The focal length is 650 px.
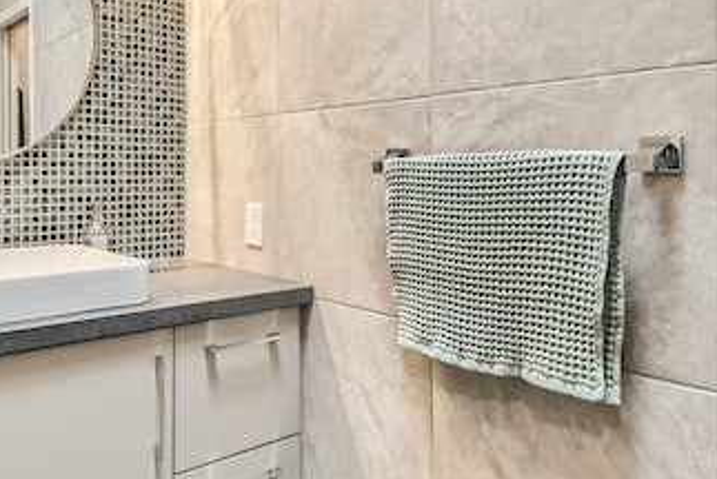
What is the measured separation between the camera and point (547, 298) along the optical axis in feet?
3.45

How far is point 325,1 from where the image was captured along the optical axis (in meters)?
1.39

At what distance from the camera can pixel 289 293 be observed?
1445 mm

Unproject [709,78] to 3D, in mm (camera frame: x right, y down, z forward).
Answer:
(440, -214, 938)

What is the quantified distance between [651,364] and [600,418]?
119 mm

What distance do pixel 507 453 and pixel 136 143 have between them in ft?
3.79

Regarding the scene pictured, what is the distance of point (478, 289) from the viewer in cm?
113

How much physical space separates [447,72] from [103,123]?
3.03ft

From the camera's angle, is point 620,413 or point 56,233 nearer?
point 620,413

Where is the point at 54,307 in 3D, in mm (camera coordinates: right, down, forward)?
(-528, 119, 1065)

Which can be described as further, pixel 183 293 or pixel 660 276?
pixel 183 293

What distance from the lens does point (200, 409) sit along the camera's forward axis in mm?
1304

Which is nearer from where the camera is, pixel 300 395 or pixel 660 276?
pixel 660 276

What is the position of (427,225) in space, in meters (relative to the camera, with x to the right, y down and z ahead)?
(0.11, -0.03, 1.18)

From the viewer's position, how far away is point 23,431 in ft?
3.38

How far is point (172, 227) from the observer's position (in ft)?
5.90

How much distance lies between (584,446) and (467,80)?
2.00 feet

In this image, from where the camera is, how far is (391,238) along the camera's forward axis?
1245mm

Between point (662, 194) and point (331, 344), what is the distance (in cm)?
73

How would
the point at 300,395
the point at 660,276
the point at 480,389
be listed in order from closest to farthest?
the point at 660,276
the point at 480,389
the point at 300,395

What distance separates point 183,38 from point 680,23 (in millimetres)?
1270

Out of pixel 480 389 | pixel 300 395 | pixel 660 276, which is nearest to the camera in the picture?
pixel 660 276

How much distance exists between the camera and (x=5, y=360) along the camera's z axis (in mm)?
995
